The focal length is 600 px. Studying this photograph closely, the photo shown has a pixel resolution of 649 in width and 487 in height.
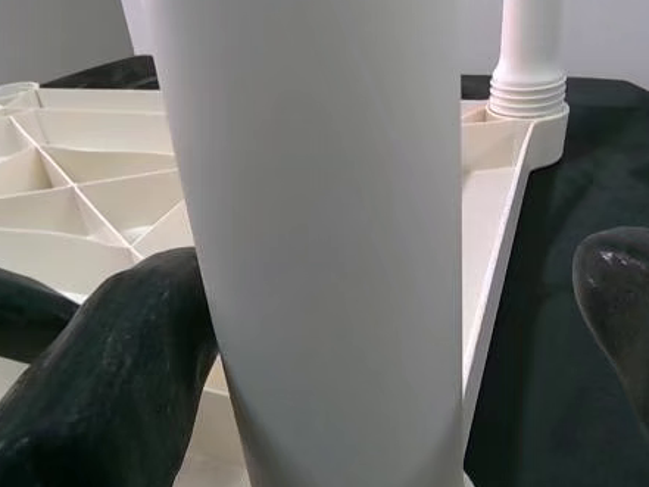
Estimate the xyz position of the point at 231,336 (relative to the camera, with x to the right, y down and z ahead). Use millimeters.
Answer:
(-11, 11, 73)

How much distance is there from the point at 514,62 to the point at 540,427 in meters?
0.239

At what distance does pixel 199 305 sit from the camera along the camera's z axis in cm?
8.1

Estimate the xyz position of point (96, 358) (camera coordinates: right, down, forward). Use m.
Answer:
(-0.025, 0.012, 0.067)

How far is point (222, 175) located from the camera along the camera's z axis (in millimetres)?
63

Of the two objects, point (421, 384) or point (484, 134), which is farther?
point (484, 134)

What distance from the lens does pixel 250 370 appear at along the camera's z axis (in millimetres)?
74

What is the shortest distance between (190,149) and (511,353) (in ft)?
0.708

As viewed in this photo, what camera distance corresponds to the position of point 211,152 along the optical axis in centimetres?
6.3

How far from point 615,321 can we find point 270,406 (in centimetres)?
5.3

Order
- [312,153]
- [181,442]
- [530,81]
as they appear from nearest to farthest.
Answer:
[312,153], [181,442], [530,81]

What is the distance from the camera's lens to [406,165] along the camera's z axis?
0.061m

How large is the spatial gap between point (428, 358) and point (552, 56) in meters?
0.348

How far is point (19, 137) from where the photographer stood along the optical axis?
1.571ft

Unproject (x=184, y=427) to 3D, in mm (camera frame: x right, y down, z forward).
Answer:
(-18, 24, 80)

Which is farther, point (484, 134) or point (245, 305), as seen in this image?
point (484, 134)

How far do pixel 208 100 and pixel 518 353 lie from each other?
221mm

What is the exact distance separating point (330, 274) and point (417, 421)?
0.082ft

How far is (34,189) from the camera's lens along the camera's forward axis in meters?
0.429

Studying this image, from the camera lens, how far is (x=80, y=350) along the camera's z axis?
2.66 inches

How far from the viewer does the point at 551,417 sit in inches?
8.70

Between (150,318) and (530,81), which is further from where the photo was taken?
(530,81)

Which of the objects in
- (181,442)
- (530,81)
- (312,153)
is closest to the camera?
(312,153)
